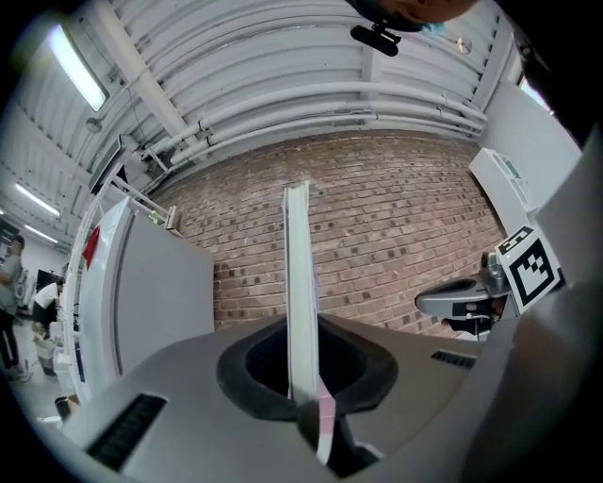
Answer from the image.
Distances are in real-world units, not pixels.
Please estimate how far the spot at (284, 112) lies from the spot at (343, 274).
51.0 inches
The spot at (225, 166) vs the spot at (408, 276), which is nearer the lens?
the spot at (408, 276)
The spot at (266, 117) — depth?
36.7 inches
